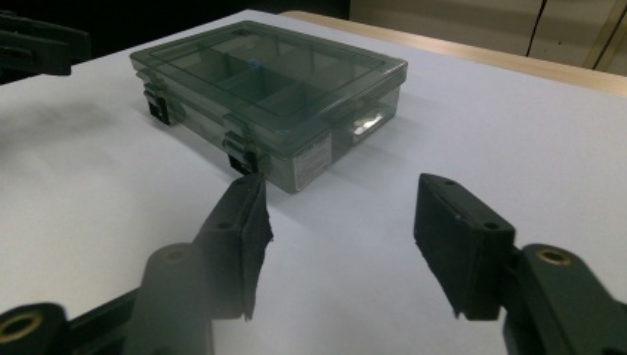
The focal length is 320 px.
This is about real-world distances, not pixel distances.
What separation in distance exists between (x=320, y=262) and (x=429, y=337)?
6.1 centimetres

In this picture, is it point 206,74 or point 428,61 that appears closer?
point 206,74

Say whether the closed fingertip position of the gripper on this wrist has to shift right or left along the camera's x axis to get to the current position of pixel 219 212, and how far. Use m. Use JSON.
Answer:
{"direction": "left", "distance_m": 0.033}

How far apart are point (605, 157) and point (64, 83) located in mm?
508

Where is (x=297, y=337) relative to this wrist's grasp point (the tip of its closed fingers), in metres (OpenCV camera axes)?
(-0.015, 0.064, 0.028)

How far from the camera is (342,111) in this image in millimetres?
202

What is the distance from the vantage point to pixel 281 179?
0.658ft

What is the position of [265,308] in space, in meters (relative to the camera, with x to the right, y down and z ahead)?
(-0.022, 0.062, 0.151)

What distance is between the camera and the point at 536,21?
114.1 cm

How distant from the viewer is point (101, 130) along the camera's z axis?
0.917 feet

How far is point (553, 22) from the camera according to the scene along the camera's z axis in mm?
1116

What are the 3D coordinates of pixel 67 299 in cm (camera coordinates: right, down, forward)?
(-12.4, 6.2, 16.0)

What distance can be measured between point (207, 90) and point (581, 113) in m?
0.29

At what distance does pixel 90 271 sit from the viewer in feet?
0.56

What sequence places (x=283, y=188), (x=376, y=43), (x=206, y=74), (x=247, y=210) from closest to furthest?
(x=247, y=210), (x=283, y=188), (x=206, y=74), (x=376, y=43)

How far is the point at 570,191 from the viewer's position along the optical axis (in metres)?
0.20

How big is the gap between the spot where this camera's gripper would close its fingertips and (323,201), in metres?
0.09

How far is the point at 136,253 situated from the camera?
0.587 ft

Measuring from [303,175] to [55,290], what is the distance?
145 millimetres

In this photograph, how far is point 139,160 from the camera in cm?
24.3

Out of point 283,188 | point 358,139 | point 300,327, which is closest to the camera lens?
point 300,327

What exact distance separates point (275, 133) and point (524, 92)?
240 millimetres

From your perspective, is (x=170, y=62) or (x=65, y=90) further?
(x=65, y=90)

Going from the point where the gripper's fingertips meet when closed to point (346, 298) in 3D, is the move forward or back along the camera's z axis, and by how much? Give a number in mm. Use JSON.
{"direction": "forward", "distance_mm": 40}

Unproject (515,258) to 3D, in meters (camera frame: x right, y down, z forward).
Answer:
(0.044, 0.018, 0.070)

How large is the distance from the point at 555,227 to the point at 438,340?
0.325 ft

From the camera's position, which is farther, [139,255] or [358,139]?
[358,139]
